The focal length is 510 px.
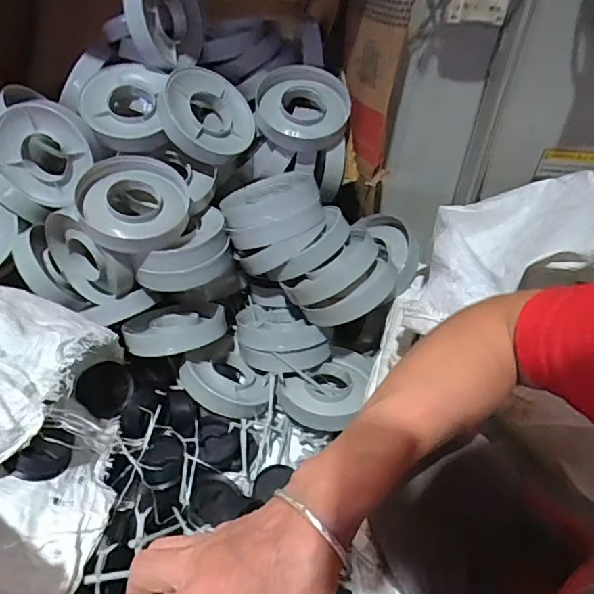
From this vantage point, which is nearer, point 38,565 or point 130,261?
point 38,565

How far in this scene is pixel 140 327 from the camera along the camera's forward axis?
0.855 meters

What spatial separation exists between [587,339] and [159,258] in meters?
0.570

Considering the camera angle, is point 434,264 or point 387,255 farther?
point 387,255

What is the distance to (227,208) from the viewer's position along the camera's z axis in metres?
0.791

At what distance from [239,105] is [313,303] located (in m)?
0.400

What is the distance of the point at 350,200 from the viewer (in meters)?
0.920

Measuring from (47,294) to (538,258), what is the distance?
0.703m

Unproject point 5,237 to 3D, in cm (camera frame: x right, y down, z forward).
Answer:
(-46.4, -9.4, 80.9)

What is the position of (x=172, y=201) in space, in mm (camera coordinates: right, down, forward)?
(-192, -146, 782)

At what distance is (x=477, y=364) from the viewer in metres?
0.341

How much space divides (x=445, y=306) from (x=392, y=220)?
0.976 feet

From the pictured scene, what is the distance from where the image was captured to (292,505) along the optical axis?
0.969 feet

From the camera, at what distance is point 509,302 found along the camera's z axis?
1.234ft

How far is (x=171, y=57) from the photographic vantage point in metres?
0.859

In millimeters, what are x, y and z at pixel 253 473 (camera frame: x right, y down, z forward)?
(-64, 261, 750)

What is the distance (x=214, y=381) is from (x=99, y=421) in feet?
0.550

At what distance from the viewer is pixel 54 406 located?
1.938 ft

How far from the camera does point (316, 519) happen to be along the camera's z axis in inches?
11.30

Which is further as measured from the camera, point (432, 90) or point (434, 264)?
point (432, 90)

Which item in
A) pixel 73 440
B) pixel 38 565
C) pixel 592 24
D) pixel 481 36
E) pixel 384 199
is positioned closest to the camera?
pixel 38 565

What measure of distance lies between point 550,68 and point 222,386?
2.492 ft

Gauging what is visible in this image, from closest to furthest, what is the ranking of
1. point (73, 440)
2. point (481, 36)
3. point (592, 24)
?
point (73, 440) → point (592, 24) → point (481, 36)
